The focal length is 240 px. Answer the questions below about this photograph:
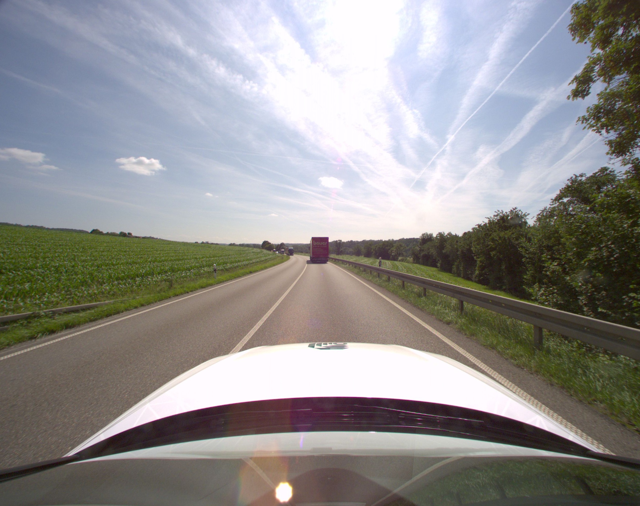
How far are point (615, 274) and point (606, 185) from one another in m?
2.02

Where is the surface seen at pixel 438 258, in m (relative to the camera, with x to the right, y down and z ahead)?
(30.96, 1.75, 64.81)

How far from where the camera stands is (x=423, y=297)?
7056 millimetres

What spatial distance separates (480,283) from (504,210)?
1152 cm

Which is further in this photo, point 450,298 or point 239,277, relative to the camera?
point 239,277

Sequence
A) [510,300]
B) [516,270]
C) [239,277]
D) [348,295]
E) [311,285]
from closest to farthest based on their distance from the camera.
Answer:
[510,300] < [348,295] < [311,285] < [239,277] < [516,270]

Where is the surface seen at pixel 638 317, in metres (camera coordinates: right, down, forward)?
(5.22, 1.07, 3.98)

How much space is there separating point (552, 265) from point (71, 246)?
49609 millimetres

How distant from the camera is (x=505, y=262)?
2613cm

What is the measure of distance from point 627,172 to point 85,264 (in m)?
28.8

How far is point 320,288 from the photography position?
10.2 meters

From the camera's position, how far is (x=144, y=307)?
7.10 metres

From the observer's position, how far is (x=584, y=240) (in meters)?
5.28

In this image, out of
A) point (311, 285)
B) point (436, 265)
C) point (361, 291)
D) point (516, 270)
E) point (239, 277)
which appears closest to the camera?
point (361, 291)

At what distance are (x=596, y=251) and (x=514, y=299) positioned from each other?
9.10 ft

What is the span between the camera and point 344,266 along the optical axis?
82.5ft

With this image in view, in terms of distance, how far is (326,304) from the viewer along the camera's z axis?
715cm

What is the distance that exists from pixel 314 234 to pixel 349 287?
82.5 ft

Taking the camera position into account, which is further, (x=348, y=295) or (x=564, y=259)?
(x=348, y=295)

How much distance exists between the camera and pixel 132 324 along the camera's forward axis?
5413 mm

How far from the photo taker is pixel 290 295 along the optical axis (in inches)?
346

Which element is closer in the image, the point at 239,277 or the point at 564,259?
the point at 564,259

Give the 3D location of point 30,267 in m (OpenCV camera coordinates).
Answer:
(-18.99, 1.00, 15.45)
